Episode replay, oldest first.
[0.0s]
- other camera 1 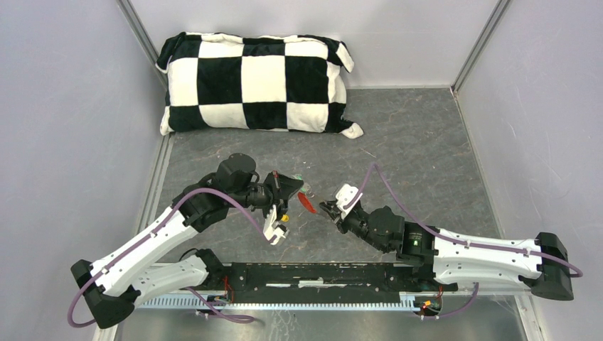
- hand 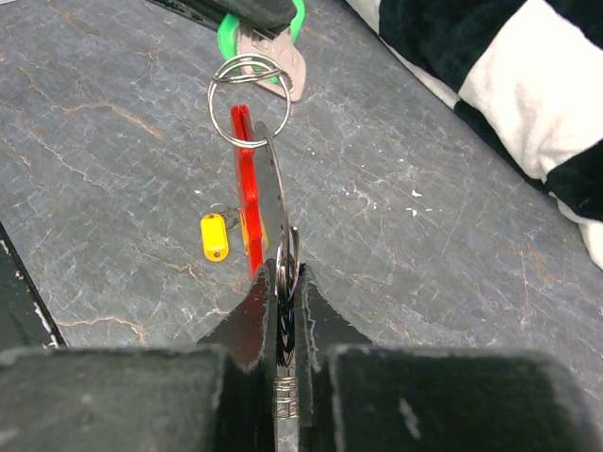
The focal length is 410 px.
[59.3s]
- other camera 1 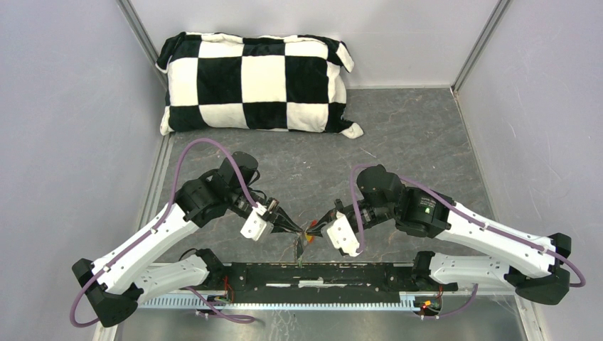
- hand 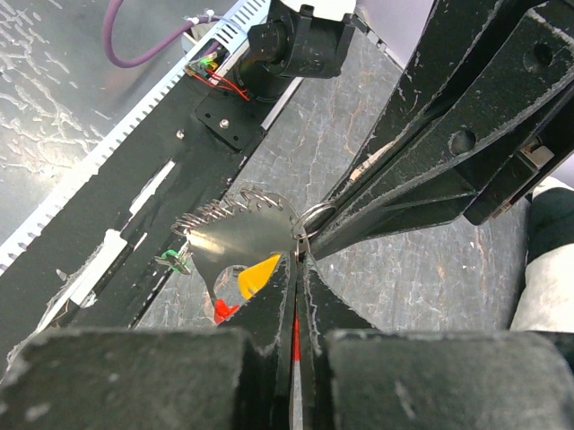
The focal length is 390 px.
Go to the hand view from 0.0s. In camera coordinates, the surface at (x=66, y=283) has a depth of 13.2 inches.
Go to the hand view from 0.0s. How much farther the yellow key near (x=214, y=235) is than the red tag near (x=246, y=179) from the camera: 8.0 inches.
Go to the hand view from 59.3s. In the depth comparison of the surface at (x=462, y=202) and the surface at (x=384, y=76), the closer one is the surface at (x=462, y=202).
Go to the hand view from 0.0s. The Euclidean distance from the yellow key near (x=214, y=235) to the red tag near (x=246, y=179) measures 8.3 inches.
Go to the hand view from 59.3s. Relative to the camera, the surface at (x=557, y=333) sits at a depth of 20.4 inches.
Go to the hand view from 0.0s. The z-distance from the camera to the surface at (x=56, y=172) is 15.2 inches.
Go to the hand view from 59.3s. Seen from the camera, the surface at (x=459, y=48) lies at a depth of 4.9 inches.
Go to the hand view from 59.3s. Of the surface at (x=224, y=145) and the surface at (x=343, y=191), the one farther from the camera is the surface at (x=224, y=145).
